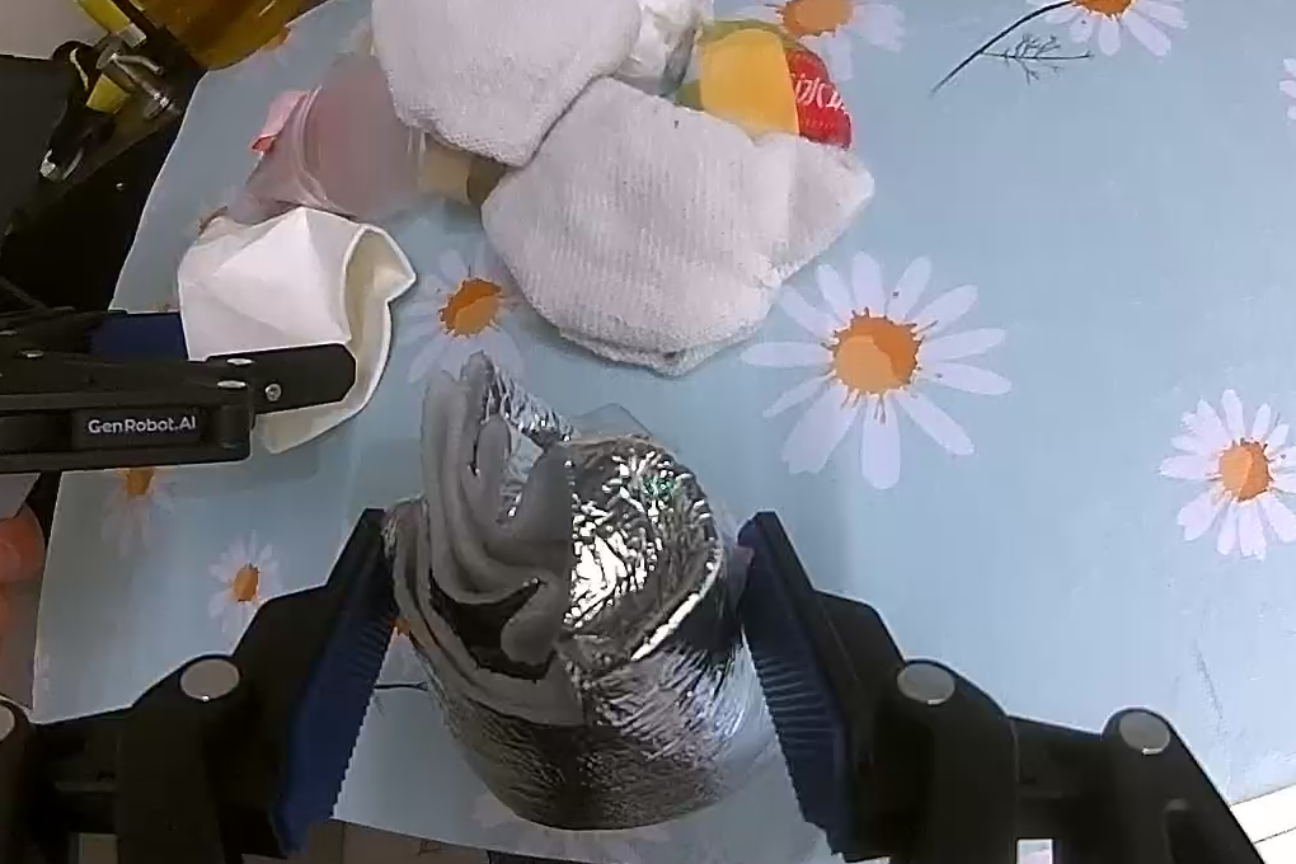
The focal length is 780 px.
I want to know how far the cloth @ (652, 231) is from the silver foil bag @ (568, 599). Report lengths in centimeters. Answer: 11.2
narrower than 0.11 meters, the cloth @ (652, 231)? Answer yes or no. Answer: Yes
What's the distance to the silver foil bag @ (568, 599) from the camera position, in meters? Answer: 0.096
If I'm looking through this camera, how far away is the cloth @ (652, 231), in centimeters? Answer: 18.8
